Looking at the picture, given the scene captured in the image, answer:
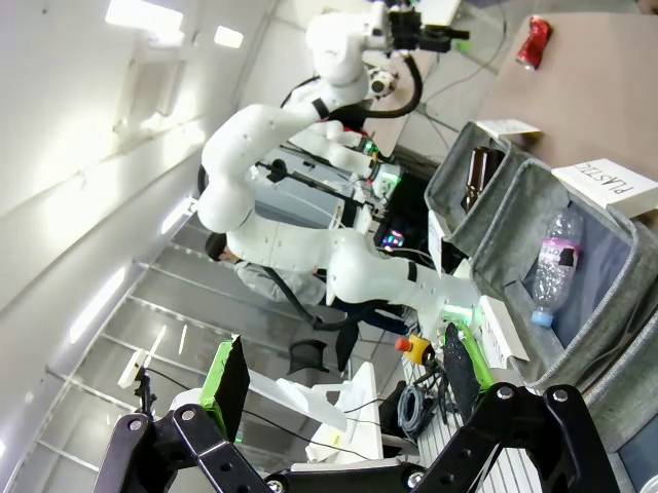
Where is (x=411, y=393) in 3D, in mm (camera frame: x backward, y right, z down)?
(-981, 230, 392)

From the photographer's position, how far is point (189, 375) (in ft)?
9.319

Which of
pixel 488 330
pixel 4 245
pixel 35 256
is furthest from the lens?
pixel 35 256

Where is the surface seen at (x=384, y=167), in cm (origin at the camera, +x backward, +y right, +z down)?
(-190.9, 28.6, -44.6)

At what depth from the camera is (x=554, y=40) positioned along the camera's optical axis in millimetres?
625

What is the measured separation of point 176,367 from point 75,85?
2.261m

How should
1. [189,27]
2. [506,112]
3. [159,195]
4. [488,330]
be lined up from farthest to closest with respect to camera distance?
[159,195]
[189,27]
[506,112]
[488,330]

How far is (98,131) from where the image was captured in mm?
2062

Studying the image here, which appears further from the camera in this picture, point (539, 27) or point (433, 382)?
point (433, 382)

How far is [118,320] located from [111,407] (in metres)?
0.847

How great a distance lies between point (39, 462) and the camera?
1680 mm

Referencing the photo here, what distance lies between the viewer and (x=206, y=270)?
393.8 centimetres

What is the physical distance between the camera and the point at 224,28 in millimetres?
3309

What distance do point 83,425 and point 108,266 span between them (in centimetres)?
140.5

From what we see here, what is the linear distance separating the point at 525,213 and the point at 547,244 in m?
0.084

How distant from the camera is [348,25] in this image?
66.3cm

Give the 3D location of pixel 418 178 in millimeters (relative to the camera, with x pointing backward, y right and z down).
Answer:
(-1840, 455, -382)

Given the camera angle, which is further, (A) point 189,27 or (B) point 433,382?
(A) point 189,27

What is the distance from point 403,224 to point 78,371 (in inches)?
101.55

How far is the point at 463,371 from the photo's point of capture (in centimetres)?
12.4

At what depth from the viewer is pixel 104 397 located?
7.561ft

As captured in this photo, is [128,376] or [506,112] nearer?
[128,376]

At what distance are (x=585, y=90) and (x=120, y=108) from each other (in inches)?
105.00
